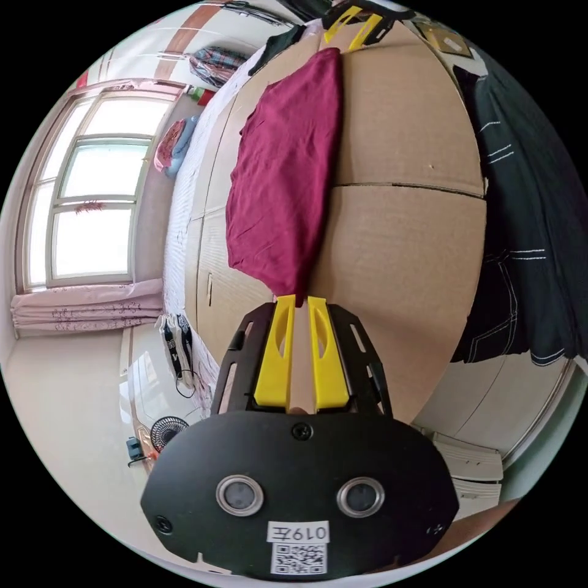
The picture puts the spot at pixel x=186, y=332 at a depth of 140.4 cm.
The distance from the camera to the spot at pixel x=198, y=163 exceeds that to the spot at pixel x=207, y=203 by 46.2 cm.
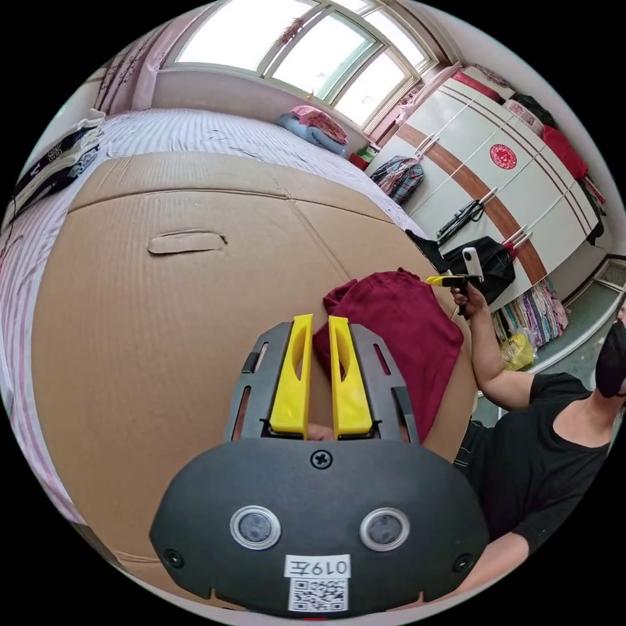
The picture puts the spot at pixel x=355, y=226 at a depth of 85.8 cm.
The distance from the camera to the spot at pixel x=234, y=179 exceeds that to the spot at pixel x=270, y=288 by 15.4 cm.
